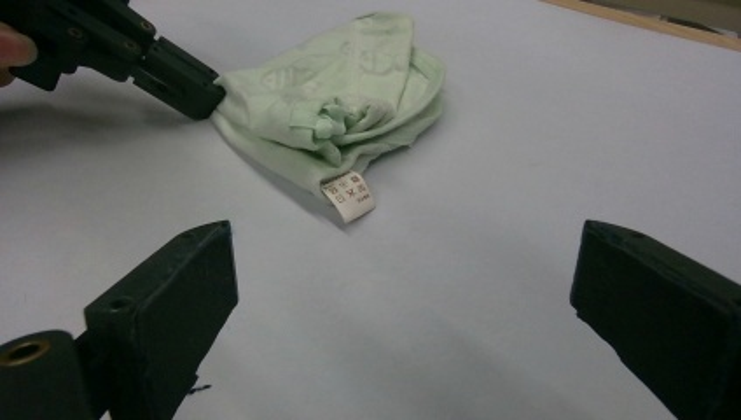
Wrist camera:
(1) Find the true width of the white care label near column 350, row 195.
Solution: 0.018 m.
(2) Give the depth of the white care label near column 350, row 195 relative to the camera.
a. 0.067 m b. 0.169 m c. 0.106 m
Solution: b
